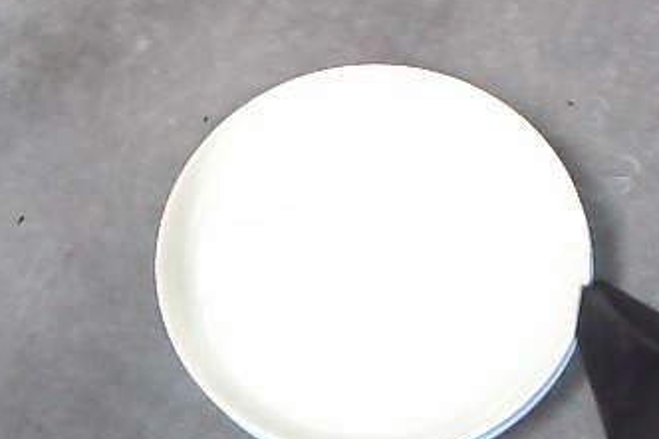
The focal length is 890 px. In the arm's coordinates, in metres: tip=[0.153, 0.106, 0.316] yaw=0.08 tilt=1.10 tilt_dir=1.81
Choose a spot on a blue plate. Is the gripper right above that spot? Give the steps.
Blue plate: pixel (477, 436)
Spot straight below the gripper: below the picture
Error right in the picture ~ 0.016 m
Error up in the picture ~ 0.075 m
Picture right, in the arm's axes = (cos(yaw), sin(yaw)) = (cos(0.08), sin(0.08)) = (0.997, 0.080)
Picture up, in the arm's axes = (-sin(yaw), cos(yaw)) = (-0.080, 0.997)
Move = error right * picture right + error up * picture up = 0.016 * (0.997, 0.080) + 0.075 * (-0.080, 0.997) = (0.010, 0.076) m
Target = tip + move = (0.153, 0.106) + (0.010, 0.076) = (0.163, 0.182) m
Distance to move = sqrt(0.010**2 + 0.076**2) = 0.077 m
Lined up (within 0.02 m)? 0.077 >= 0.02, so no
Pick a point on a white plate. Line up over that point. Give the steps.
White plate: pixel (372, 259)
Spot straight below the gripper: below the picture
Error right in the picture ~ -0.022 m
Error up in the picture ~ 0.167 m
Picture right, in the arm's axes = (cos(yaw), sin(yaw)) = (cos(0.08), sin(0.08)) = (0.997, 0.080)
Picture up, in the arm's axes = (-sin(yaw), cos(yaw)) = (-0.080, 0.997)
Move = error right * picture right + error up * picture up = -0.022 * (0.997, 0.080) + 0.167 * (-0.080, 0.997) = (-0.035, 0.165) m
Target = tip + move = (0.153, 0.106) + (-0.035, 0.165) = (0.118, 0.271) m
Distance to move = sqrt((-0.035)**2 + 0.165**2) = 0.169 m
Already lined up (within 0.02 m)? 0.169 >= 0.02, so no
